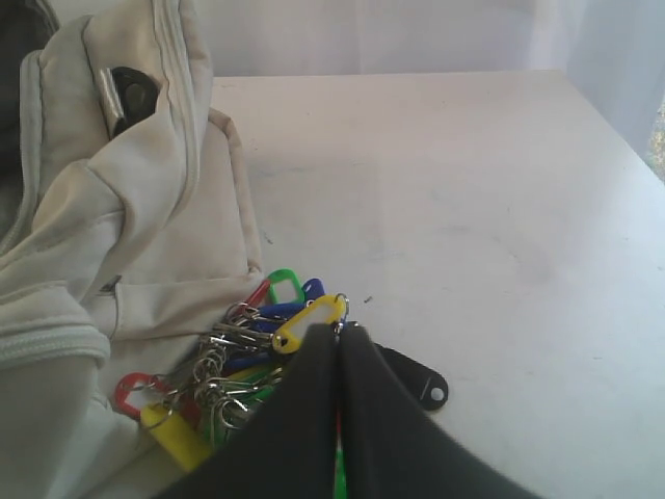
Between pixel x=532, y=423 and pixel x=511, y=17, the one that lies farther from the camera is pixel x=511, y=17.
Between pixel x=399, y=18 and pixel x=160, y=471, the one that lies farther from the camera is pixel x=399, y=18.
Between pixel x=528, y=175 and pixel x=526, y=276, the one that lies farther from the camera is pixel x=528, y=175.
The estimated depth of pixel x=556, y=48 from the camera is 742 millimeters.
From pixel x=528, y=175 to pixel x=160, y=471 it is 392 millimeters.
